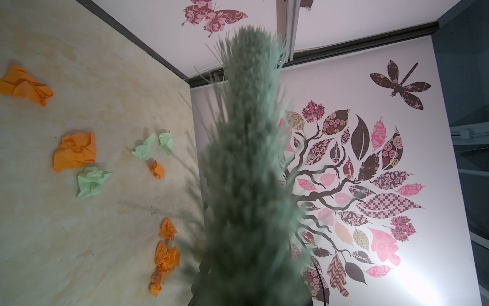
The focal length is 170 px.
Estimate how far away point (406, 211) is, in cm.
62.5
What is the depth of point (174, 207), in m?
0.518
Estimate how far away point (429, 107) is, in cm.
62.4
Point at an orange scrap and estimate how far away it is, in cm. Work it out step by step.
Position in the image: (75, 153)
Edges: (71, 135), (77, 167)
Size in the image = √((77 - 71)² + (167 - 135)²) = 33 px
True size ≈ 5.0 cm
Depth = focal length × true size / size in the image = 170 × 5.0 / 33 = 25.8 cm
